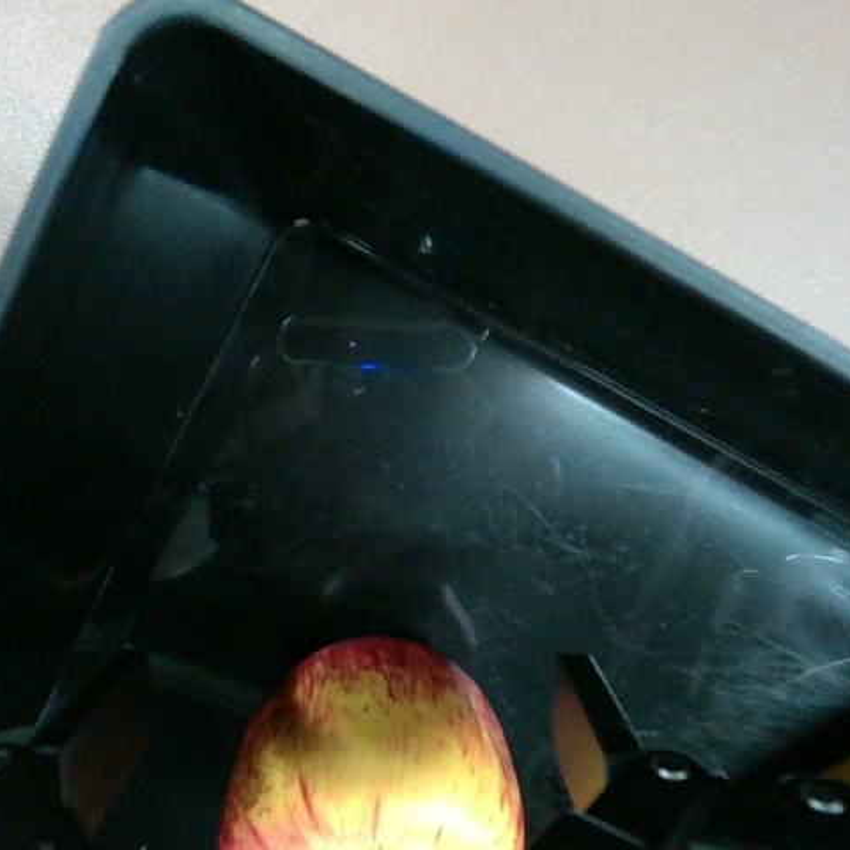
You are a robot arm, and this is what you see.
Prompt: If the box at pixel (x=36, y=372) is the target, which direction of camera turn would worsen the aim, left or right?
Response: right

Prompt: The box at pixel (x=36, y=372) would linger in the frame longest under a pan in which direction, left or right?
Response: left

